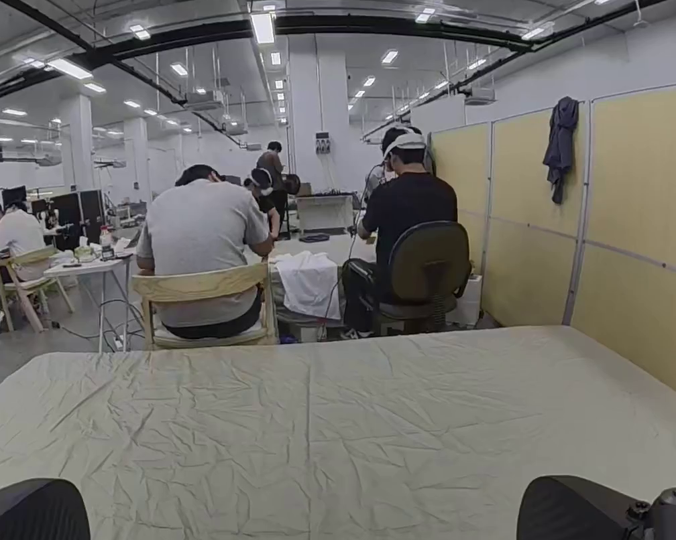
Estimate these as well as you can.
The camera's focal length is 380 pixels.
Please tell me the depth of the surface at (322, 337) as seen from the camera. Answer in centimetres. 229.6 cm or so.
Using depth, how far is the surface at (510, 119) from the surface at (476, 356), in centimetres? That's roughly 174.8 cm.
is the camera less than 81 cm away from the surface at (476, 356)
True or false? False
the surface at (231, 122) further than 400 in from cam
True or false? False
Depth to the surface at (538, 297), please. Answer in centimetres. Estimated at 194.4 cm.
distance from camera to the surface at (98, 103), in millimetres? 6961 mm from the camera.
